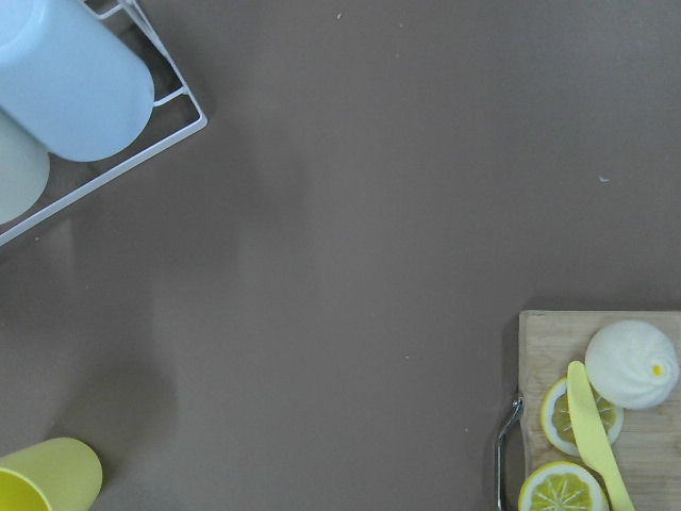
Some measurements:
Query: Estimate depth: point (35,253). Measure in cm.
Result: Roughly 36.1 cm
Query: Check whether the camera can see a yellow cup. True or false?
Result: True
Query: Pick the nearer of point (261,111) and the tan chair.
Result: Not found
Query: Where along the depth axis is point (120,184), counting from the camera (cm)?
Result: Roughly 36.2 cm
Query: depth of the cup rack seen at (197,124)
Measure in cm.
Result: Roughly 35.8 cm
